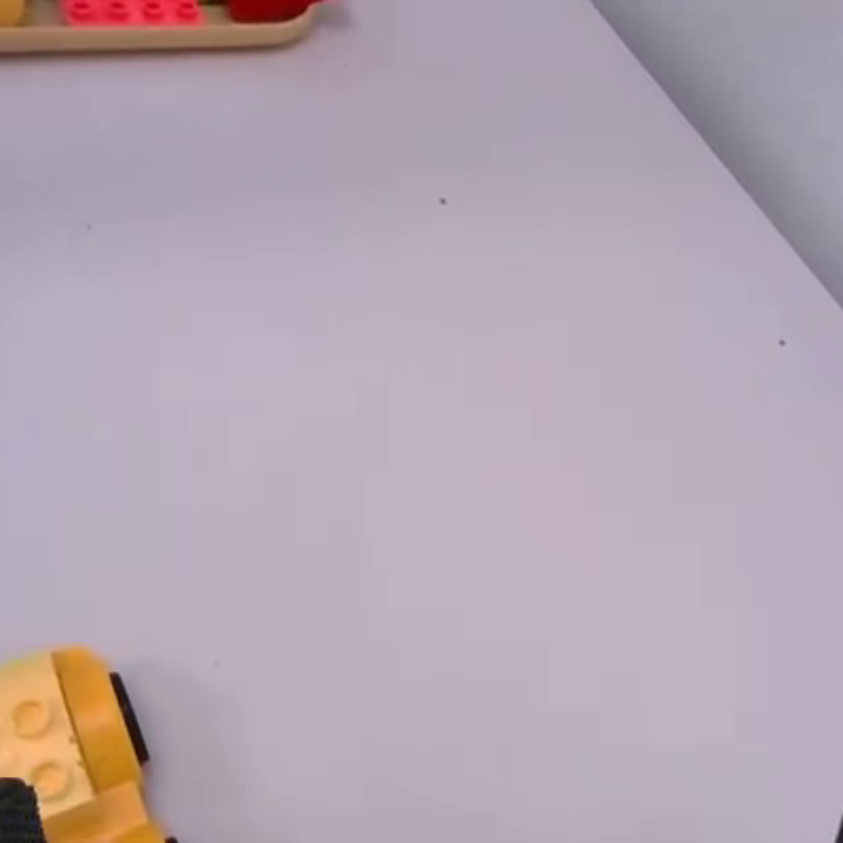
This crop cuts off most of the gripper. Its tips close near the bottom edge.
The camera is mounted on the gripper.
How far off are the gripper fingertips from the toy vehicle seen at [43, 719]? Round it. Estimated at 14 centimeters.
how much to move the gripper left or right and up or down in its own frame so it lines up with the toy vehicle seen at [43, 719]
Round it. Move 9 centimeters left and 6 centimeters down.
